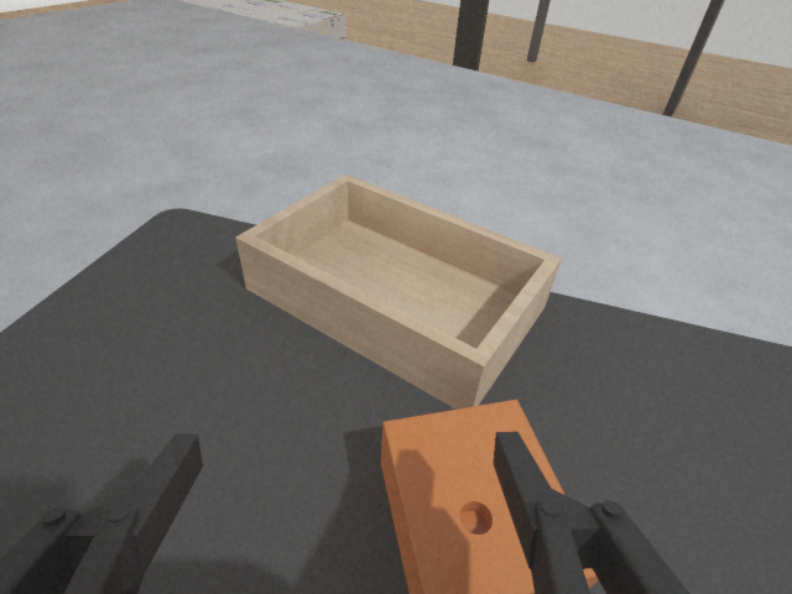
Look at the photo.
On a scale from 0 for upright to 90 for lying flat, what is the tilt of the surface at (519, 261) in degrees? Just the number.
0
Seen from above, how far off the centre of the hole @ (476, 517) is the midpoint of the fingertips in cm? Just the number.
4.7
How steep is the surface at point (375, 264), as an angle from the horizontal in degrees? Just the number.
0
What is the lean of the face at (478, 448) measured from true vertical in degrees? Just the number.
90
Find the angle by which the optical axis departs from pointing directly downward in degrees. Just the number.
48
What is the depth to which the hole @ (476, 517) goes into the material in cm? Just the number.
0.8
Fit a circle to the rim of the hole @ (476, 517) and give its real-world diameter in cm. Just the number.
1.3
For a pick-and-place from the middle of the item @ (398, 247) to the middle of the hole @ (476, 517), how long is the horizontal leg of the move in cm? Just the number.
16.5
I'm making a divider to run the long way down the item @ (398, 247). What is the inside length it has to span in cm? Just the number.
15.7
